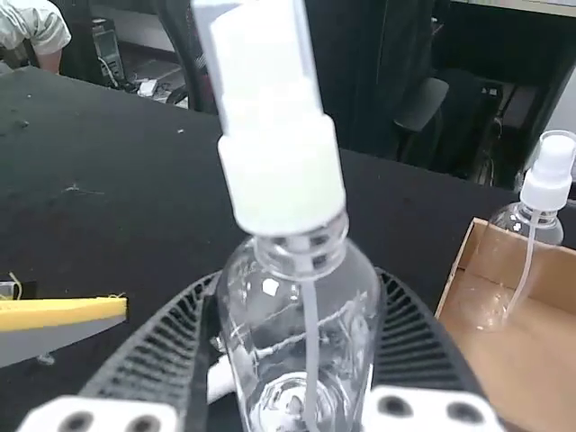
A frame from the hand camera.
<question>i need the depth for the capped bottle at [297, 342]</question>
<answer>4.3 in</answer>
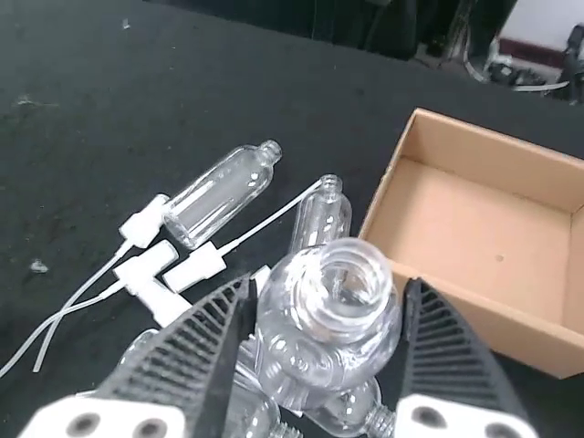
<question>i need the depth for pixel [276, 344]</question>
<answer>5.0 in</answer>
